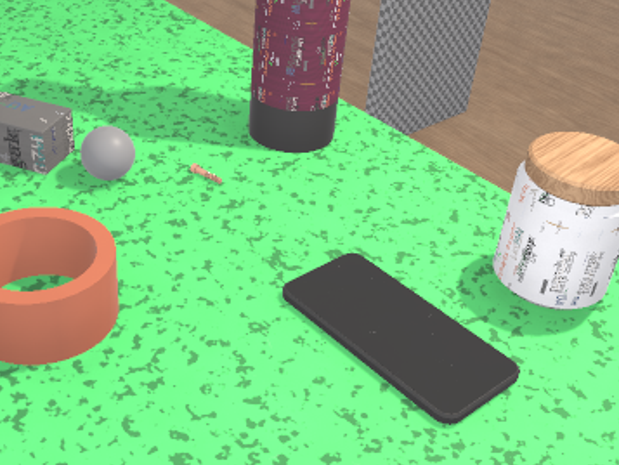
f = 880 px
[request] The phone near (403, 337) vs the ball near (108, 153): is the first one farther from the camera? Return a boolean.
[reply] false
[request] At what distance from the camera does the spot at (382, 446) appear? Answer in centimeters. Answer in a sentence.
[reply] In this image, the depth of the spot at (382, 446) is roughly 49.7 cm.
[request] what is distance of the spot at (567, 295) to the camera
Answer in centimeters. Answer in a sentence.
[reply] The spot at (567, 295) has a depth from the camera of 59.8 cm.
[request] Depth to the spot at (189, 169), please. Answer in centimeters. Answer in a sentence.
[reply] The spot at (189, 169) appears at a camera distance of 71.7 cm.
[request] At what distance from the camera does the spot at (503, 162) appear? Answer in centimeters. Answer in a sentence.
[reply] The camera is separated from the spot at (503, 162) by 216.9 cm.
[request] Out of the spot at (453, 339) and the spot at (87, 2), which one is the farther away? Answer in a sentence.
[reply] Of the spot at (453, 339) and the spot at (87, 2), the one sitting further away is the spot at (87, 2).
[request] Range to the spot at (200, 347)? Answer in centimeters. Answer in a sentence.
[reply] The camera's distance to the spot at (200, 347) comes out to 54.7 cm.
